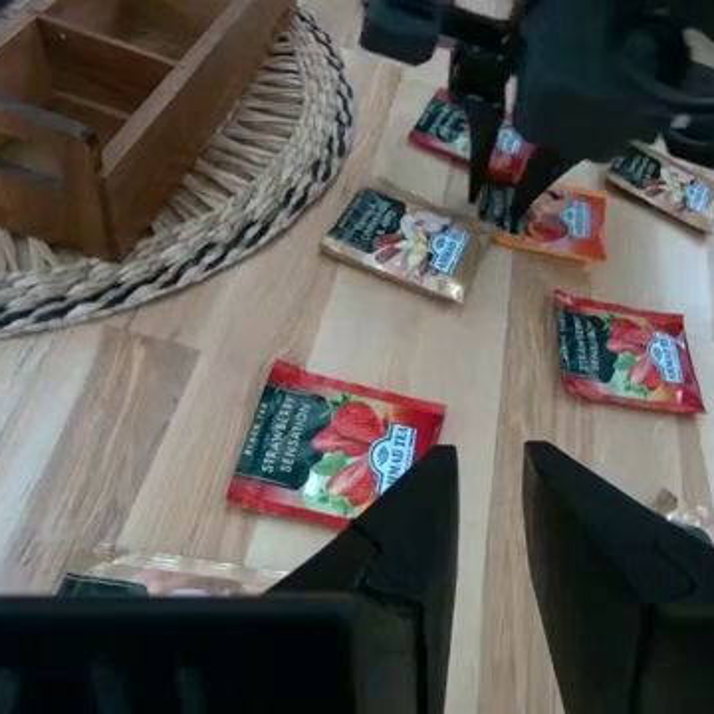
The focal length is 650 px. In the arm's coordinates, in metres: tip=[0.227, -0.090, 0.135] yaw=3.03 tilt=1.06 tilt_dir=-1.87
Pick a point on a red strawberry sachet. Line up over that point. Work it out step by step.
Red strawberry sachet: at (342, 435)
Where the gripper would land: (338, 675)
Error right in the picture ≈ -0.008 m
Error up in the picture ≈ 0.088 m
Picture right, in the arm's axes = (cos(yaw), sin(yaw)) = (cos(3.03), sin(3.03)) = (-0.994, 0.111)
Picture up, in the arm's axes = (-sin(yaw), cos(yaw)) = (-0.111, -0.994)
Move = error right * picture right + error up * picture up = -0.008 * (-0.994, 0.111) + 0.088 * (-0.111, -0.994) = (-0.002, -0.088) m
Target = tip + move = (0.227, -0.090) + (-0.002, -0.088) = (0.225, -0.178) m
Distance to move = sqrt((-0.002)^2 + (-0.088)^2) = 0.088 m
Lined up before the move (within 0.02 m)? 0.088 >= 0.02, so no
